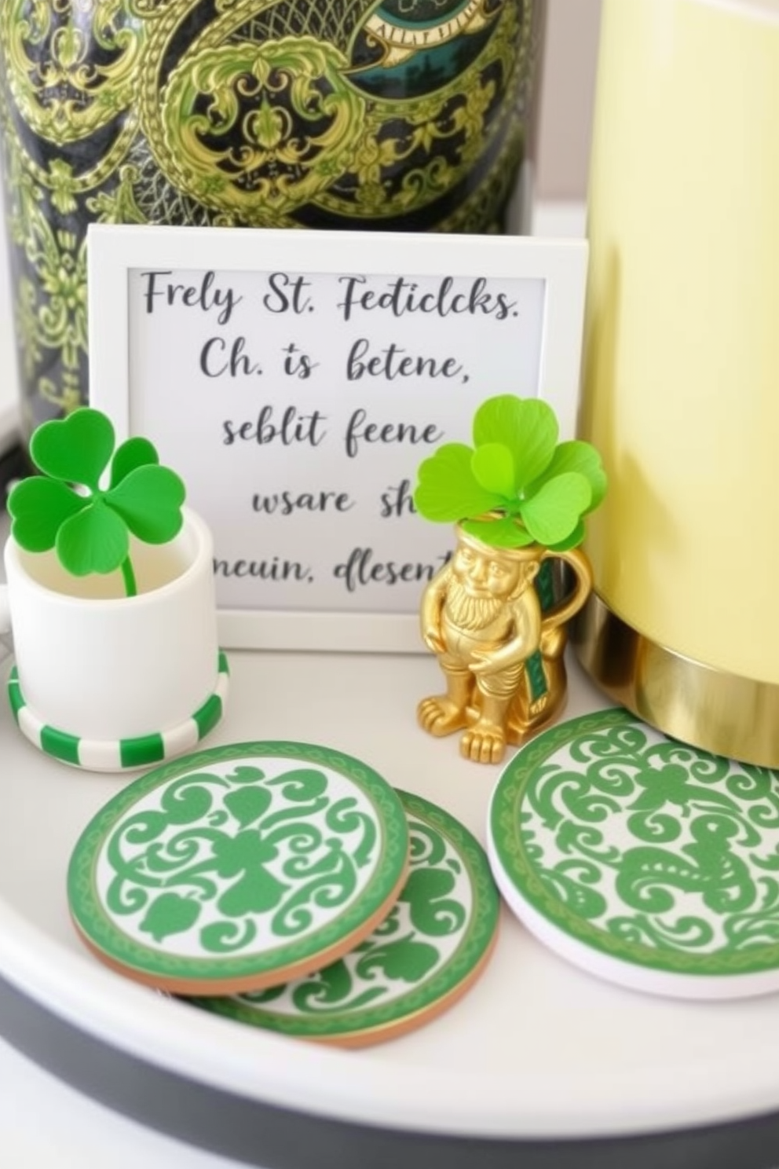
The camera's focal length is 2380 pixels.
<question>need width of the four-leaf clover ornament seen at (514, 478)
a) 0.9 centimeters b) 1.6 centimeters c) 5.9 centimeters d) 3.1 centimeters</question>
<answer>c)</answer>
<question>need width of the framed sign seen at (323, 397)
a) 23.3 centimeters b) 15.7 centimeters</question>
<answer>b)</answer>
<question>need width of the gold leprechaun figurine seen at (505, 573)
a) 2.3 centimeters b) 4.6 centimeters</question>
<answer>b)</answer>
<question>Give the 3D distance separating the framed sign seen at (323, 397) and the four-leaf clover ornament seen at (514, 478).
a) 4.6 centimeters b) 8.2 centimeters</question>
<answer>b)</answer>
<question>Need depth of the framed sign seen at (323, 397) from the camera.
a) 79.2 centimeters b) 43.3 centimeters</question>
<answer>a)</answer>
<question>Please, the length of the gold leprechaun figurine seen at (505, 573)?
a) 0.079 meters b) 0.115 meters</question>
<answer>b)</answer>
